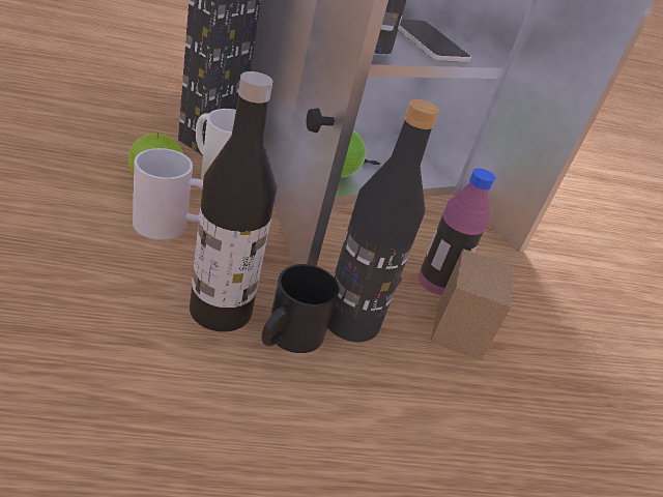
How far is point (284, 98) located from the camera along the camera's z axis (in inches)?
34.34

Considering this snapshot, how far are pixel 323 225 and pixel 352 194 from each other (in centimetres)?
24.3

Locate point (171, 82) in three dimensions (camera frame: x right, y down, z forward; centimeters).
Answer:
(-31.0, -32.2, 119.4)

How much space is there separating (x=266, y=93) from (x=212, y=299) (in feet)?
0.809

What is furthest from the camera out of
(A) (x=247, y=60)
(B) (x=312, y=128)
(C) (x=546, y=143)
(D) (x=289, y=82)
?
(A) (x=247, y=60)

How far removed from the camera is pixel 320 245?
780 mm

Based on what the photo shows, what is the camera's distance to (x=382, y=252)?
671mm

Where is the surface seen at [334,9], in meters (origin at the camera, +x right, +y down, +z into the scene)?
(0.003, -0.268, 0.693)

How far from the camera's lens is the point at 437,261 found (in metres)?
0.839

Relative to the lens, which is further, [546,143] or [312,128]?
[546,143]

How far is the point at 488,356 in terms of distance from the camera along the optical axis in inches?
31.13

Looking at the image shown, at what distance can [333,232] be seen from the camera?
927 mm

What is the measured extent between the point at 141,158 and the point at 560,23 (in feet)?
1.990

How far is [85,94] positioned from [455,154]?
2.158ft

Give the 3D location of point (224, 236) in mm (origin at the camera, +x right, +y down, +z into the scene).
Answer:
(-111, -12, 637)

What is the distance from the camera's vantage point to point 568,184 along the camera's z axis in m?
1.228

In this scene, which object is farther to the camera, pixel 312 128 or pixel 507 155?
pixel 507 155

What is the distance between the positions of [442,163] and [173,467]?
73.0 cm

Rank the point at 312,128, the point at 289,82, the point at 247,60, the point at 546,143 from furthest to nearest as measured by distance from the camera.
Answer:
the point at 247,60 → the point at 546,143 → the point at 289,82 → the point at 312,128

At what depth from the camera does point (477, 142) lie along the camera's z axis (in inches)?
40.78

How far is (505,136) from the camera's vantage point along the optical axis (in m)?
0.983

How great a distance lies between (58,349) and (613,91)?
1.650 m
